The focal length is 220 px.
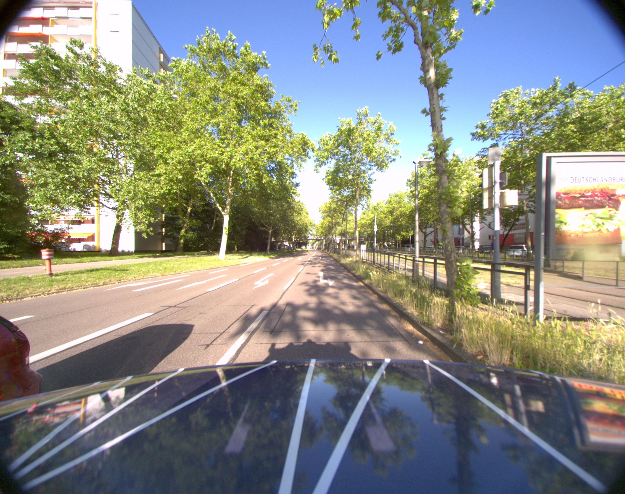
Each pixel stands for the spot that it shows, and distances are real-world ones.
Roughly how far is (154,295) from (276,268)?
10.4m

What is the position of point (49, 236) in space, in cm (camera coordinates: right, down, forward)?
(-2064, -99, 1713)

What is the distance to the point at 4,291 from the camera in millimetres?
7839

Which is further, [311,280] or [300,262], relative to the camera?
[300,262]

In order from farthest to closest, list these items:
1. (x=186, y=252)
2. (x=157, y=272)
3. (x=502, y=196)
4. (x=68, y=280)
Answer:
(x=186, y=252) > (x=157, y=272) > (x=68, y=280) > (x=502, y=196)

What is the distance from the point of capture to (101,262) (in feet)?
55.6

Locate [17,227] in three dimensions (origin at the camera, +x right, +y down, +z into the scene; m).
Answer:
(-18.90, -1.41, 14.01)

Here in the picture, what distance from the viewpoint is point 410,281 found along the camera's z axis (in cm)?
741

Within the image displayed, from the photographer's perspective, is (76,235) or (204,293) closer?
(204,293)

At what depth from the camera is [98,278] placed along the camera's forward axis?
425 inches

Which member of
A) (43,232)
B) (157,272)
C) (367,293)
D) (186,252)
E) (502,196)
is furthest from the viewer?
(186,252)

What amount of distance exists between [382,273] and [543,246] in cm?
636

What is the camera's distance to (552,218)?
3155mm

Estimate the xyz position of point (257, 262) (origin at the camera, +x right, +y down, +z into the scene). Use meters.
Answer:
(-6.63, 1.50, 26.02)

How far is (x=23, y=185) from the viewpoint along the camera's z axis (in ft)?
47.5

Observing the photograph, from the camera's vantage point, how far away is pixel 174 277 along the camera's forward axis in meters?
13.4

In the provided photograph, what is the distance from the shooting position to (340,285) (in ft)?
30.4

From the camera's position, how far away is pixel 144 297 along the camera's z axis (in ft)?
26.8

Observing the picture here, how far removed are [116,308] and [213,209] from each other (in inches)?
1226

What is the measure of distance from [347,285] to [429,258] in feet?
59.5

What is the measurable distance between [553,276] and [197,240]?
131ft

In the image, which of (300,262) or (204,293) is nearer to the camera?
(204,293)

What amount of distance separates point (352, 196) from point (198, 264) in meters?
14.8
